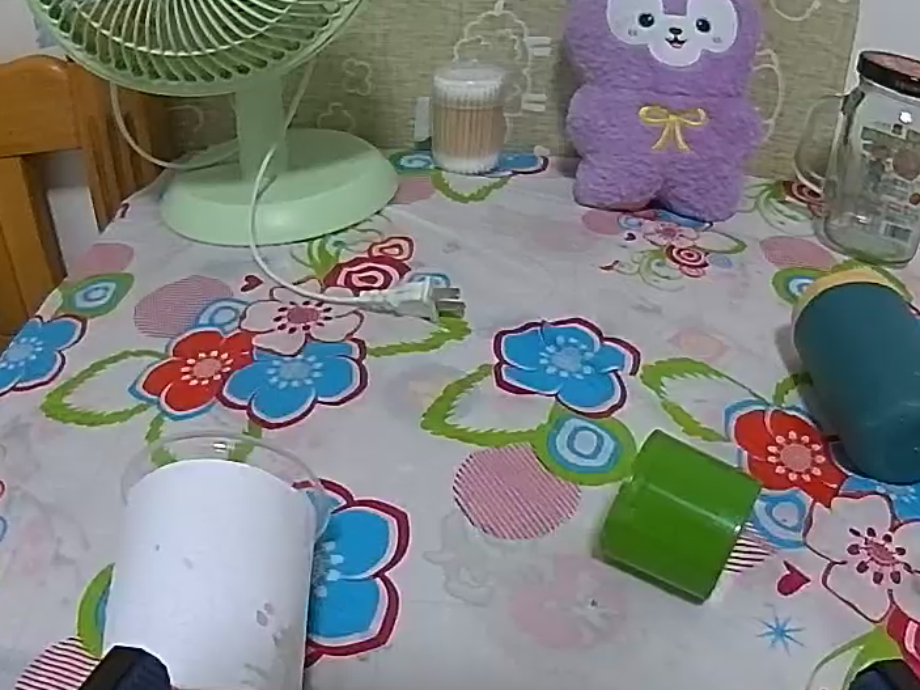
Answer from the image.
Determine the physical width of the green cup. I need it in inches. 1.8 inches.
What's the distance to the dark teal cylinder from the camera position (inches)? 13.1 inches.
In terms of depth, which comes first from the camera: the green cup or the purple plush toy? The green cup.
